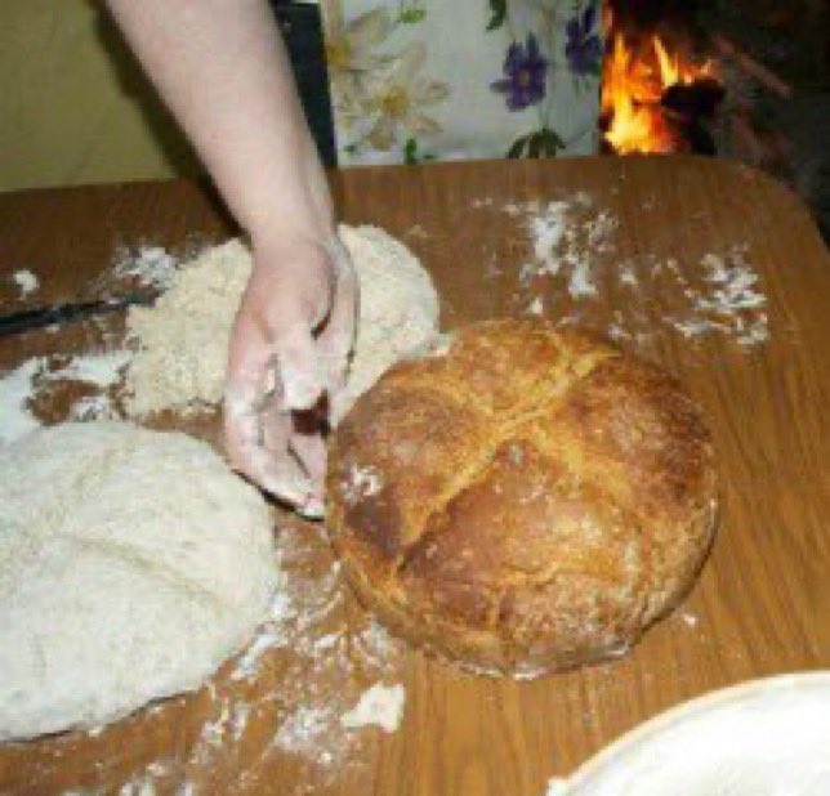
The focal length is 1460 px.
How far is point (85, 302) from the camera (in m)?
1.16
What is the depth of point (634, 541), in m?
0.87
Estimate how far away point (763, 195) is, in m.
1.17
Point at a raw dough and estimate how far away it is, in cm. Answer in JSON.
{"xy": [217, 300], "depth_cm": 108.8}
